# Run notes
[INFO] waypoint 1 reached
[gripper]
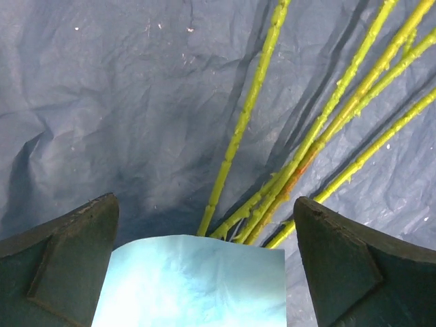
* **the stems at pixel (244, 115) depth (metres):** 0.155
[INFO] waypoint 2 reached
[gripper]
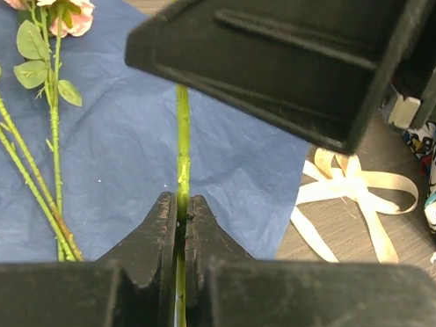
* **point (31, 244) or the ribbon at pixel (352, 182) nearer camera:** point (31, 244)
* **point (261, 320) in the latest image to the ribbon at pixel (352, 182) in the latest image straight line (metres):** 0.524
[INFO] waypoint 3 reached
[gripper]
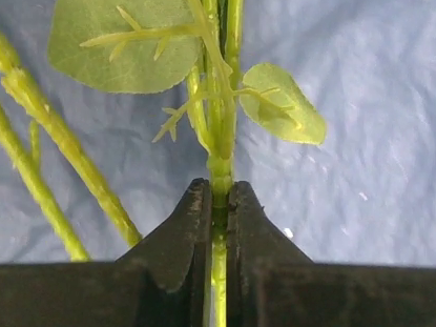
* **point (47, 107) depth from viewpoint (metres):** 0.142
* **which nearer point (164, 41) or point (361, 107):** point (164, 41)
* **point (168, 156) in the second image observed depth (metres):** 0.432
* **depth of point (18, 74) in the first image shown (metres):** 0.126
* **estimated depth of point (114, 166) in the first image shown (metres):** 0.149
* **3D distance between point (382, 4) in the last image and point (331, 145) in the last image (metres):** 0.052
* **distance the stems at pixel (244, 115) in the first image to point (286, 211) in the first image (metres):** 0.067
